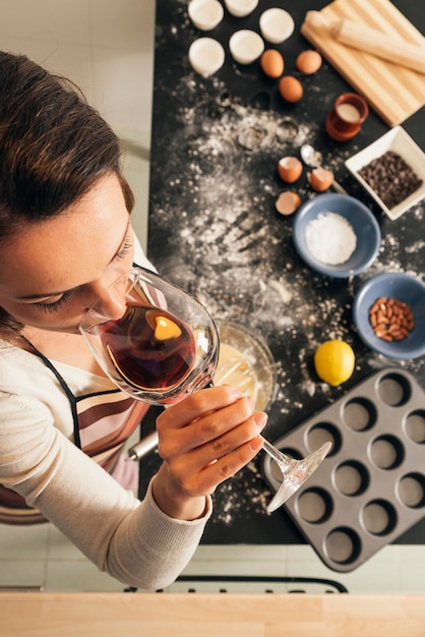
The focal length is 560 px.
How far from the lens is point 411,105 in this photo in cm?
140

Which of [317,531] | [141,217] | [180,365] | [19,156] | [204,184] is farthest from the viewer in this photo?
[141,217]

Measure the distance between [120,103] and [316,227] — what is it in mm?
1221

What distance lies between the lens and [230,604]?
3.01 ft

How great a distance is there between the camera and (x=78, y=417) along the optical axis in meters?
0.98

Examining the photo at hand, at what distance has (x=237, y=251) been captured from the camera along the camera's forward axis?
51.9 inches

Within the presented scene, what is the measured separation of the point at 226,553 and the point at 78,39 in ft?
6.67

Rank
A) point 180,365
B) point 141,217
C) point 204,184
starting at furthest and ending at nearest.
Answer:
point 141,217
point 204,184
point 180,365

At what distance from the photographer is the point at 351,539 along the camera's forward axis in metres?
1.15

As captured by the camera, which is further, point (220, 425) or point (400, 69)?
point (400, 69)

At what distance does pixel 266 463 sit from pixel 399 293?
1.62 feet

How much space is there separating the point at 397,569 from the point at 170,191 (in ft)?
4.24

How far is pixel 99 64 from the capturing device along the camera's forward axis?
7.44ft

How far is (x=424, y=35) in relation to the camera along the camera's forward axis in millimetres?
1473

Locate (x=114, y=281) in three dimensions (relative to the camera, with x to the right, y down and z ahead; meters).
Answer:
(-0.13, -0.05, 0.73)

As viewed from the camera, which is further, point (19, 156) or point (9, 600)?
point (9, 600)

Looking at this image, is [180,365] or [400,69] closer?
[180,365]

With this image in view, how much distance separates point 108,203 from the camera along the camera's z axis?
2.25ft

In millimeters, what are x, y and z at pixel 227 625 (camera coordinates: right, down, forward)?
(24, 504, 914)

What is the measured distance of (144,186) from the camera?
195 cm

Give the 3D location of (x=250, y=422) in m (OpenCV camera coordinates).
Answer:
(0.04, 0.12, 0.65)

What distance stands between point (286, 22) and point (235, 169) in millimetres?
421

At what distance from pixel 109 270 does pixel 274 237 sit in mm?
683
